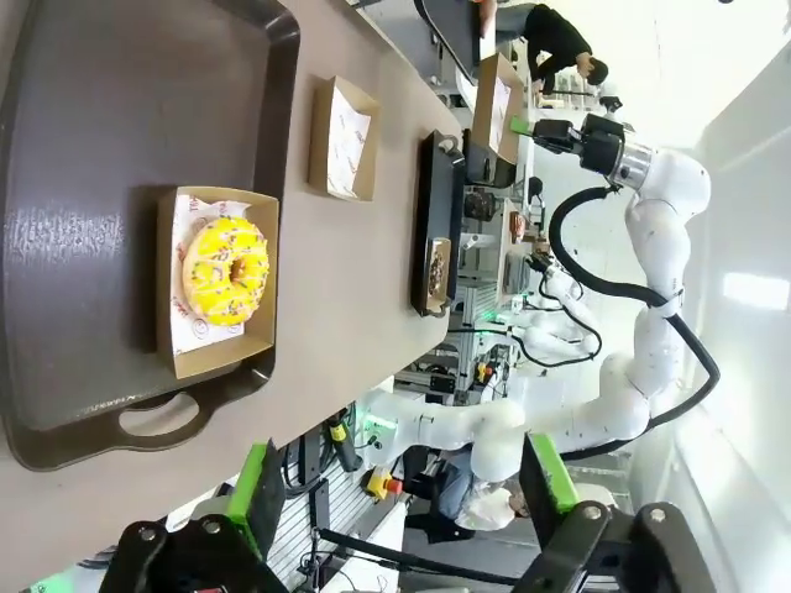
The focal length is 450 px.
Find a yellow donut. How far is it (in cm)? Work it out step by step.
Location: (224, 271)
Edges: (225, 216), (225, 325)
Size in the image = 325 − 216 = 109 px
True size ≈ 9.1 cm
Distance = focal length × true size / size in the image = 450 × 9.1 / 109 = 37.6 cm
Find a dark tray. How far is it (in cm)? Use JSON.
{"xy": [74, 148], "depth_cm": 23.4}
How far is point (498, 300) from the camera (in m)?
2.719
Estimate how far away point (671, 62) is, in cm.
330.9
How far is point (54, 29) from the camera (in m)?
0.191
